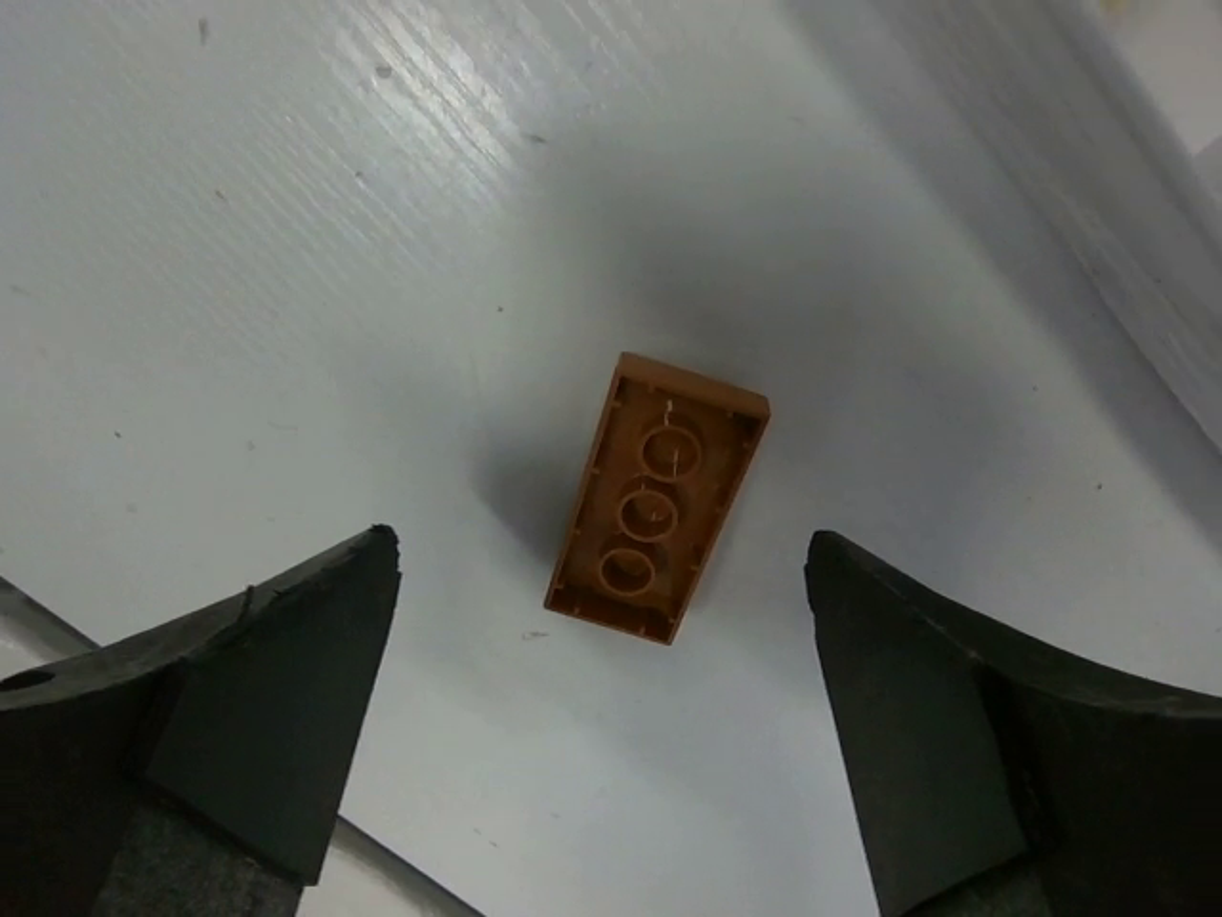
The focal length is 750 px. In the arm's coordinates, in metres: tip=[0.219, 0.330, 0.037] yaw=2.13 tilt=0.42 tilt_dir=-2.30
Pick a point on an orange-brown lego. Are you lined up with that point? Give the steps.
Orange-brown lego: at (657, 499)
Going straight down, the gripper lands at: (611, 506)
Gap right in the image ≈ 0.010 m
Gap up in the image ≈ 0.002 m
Image right, in the arm's axes = (cos(yaw), sin(yaw)) = (cos(2.13), sin(2.13)) = (-0.531, 0.848)
Image up, in the arm's axes = (-sin(yaw), cos(yaw)) = (-0.848, -0.531)
Move = gap right × image right + gap up × image up = 0.010 × (-0.531, 0.848) + 0.002 × (-0.848, -0.531) = (-0.007, 0.007) m
Goal = tip + move = (0.219, 0.330) + (-0.007, 0.007) = (0.212, 0.337) m
Length of the move = √((-0.007)² + 0.007²) = 0.010 m
Lined up (within 0.02 m)? 0.010 < 0.02, so yes
